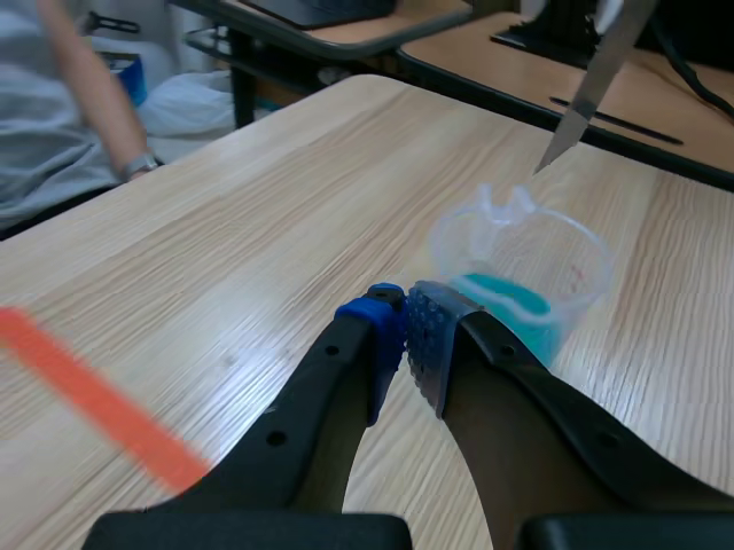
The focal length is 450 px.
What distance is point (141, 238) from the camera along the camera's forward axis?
343mm

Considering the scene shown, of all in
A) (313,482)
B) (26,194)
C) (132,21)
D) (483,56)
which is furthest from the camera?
(132,21)

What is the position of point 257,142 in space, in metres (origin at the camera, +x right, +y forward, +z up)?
(-0.117, 0.465, 0.147)

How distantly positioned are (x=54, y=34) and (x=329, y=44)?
1.286ft

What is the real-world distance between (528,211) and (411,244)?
0.117m

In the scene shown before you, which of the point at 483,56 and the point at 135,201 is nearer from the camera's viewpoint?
the point at 135,201

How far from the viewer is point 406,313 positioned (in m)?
0.117

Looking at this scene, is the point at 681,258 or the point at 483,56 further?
the point at 483,56

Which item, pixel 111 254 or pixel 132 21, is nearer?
pixel 111 254

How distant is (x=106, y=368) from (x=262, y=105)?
1.455m

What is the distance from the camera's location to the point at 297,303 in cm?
31.2

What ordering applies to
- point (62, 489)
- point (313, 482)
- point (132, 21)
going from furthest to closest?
point (132, 21) → point (62, 489) → point (313, 482)

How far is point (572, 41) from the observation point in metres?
0.764

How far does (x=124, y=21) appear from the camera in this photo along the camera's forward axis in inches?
83.03

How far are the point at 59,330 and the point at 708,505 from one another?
1.055ft

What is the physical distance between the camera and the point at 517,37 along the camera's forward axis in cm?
79.9

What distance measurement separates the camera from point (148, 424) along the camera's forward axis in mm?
239

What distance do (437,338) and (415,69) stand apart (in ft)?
2.228

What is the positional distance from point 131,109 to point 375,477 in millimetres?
672

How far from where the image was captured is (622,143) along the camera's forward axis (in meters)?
0.546

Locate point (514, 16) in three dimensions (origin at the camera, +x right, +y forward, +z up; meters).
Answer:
(0.306, 0.950, 0.571)

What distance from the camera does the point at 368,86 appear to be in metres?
0.602

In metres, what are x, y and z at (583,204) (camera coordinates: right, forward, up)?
(0.210, 0.444, 0.079)
